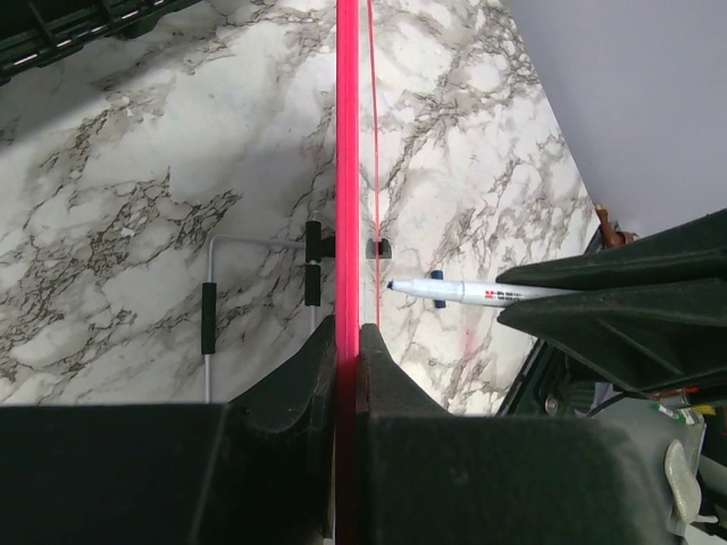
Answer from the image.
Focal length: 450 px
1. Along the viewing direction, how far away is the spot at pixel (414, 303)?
47.2 cm.
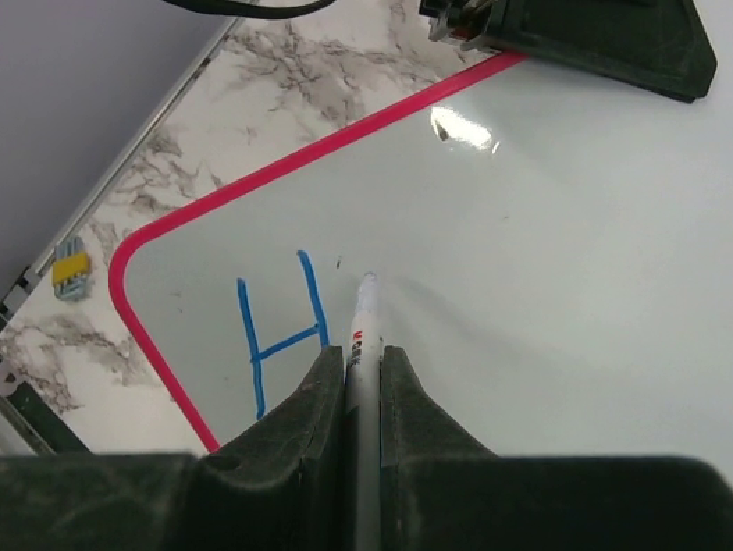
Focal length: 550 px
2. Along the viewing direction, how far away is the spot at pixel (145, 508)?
3.2 cm.
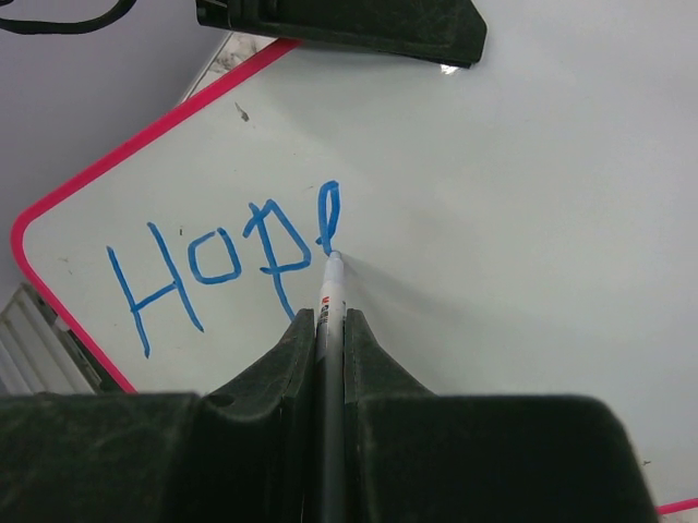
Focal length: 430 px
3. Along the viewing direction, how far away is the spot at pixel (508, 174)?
16.8 cm.
